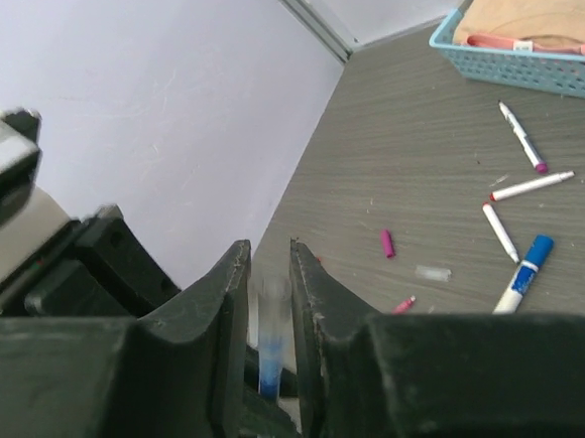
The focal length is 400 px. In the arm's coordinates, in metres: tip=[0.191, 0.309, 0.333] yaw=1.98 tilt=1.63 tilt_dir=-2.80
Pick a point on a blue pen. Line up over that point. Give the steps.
Blue pen: at (535, 259)
Going straight down, the gripper lands at: (562, 427)
Error right in the image ≈ 0.046 m, after correcting for the viewing angle (in raw pixels, the point is left of the landing spot)
Error up in the image ≈ 0.134 m
Image right, in the arm's axes = (cos(yaw), sin(yaw)) = (cos(1.98), sin(1.98)) = (-0.398, 0.917)
Image up, in the arm's axes = (-sin(yaw), cos(yaw)) = (-0.917, -0.398)
Move = error right · image right + error up · image up = 0.046 · (-0.398, 0.917) + 0.134 · (-0.917, -0.398) = (-0.141, -0.011) m
Target = tip + move = (0.191, 0.309) + (-0.141, -0.011) = (0.050, 0.298) m
Distance to move = √((-0.141)² + (-0.011)²) = 0.141 m
Already lined up (within 0.02 m)? 0.141 ≥ 0.02, so no
